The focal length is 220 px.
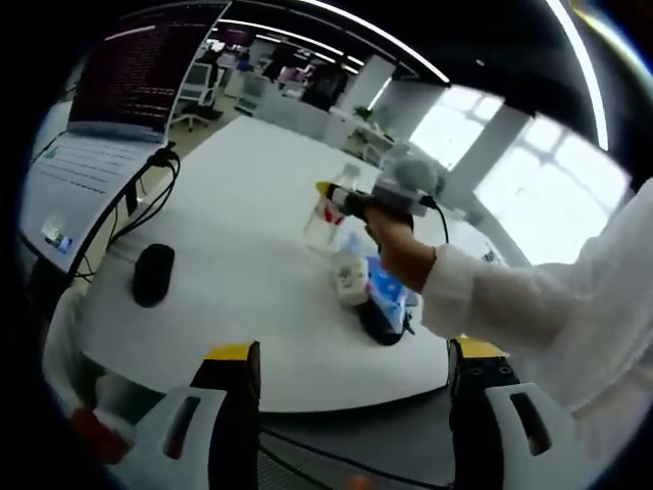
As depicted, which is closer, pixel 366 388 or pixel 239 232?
pixel 366 388

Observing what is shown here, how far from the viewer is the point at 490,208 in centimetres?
242.3

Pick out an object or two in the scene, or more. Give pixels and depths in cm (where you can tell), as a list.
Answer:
- small white container [350,278]: 38.0 cm
- large white round-edged table [245,255]: 35.6 cm
- white sleeve [551,296]
- black computer mouse [153,274]
- blue crinkled packet [390,289]: 42.9 cm

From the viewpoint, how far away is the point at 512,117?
2074mm

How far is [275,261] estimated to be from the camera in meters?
0.385

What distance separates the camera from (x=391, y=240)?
27.2 centimetres

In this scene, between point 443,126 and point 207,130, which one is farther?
point 443,126

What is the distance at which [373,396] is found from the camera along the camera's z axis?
0.944ft

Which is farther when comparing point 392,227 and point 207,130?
point 207,130

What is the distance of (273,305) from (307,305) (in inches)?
2.36

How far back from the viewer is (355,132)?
3178 mm

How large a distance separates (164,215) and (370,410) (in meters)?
0.500

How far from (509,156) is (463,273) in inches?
124.14

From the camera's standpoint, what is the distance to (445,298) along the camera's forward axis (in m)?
0.236

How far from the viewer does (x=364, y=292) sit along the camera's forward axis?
1.214 feet

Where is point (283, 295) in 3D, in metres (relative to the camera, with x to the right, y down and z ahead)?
(-0.109, 0.073, 0.344)

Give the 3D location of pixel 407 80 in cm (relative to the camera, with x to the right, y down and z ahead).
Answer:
(166.7, -484.0, 453.8)

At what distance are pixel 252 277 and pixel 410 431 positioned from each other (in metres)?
0.380
